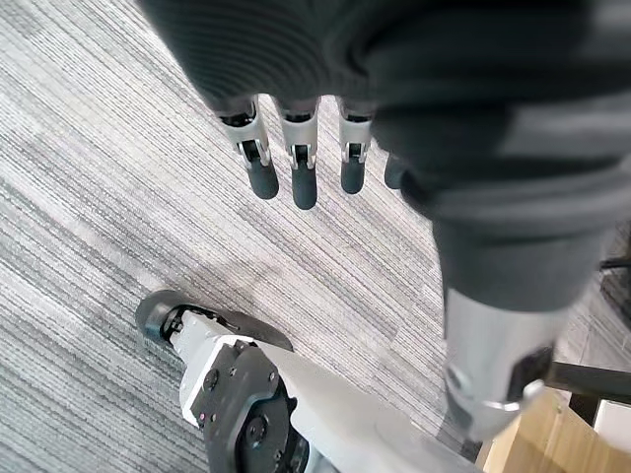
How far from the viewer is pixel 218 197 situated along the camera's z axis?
1.493 feet

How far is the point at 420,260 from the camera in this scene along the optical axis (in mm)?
551

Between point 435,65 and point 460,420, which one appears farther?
point 460,420

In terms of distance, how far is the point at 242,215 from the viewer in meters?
0.46

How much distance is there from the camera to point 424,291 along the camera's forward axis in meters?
0.54

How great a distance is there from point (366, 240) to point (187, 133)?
1.089ft

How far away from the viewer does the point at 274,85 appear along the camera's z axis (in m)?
0.08

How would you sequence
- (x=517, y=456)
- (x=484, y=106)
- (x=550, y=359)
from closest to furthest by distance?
(x=484, y=106) < (x=550, y=359) < (x=517, y=456)

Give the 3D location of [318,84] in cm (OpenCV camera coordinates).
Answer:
(-0.1, -3.9, 7.3)

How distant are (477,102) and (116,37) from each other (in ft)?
1.92

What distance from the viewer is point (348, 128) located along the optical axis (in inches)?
5.64

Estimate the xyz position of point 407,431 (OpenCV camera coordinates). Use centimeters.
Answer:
(2.7, 6.1, 9.6)

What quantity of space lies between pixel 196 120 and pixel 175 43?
0.45m

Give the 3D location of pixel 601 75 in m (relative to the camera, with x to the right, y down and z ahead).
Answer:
(0.036, -0.022, 0.039)

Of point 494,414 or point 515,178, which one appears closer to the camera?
point 515,178

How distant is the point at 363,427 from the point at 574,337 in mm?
747

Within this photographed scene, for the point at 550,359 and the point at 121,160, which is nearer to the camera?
the point at 550,359

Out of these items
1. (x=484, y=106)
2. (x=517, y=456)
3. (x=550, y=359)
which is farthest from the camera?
(x=517, y=456)

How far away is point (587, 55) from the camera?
37 mm

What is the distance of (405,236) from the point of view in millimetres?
549

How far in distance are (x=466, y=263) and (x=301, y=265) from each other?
0.43m

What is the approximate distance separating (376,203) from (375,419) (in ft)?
1.53

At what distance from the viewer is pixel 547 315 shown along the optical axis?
0.170ft
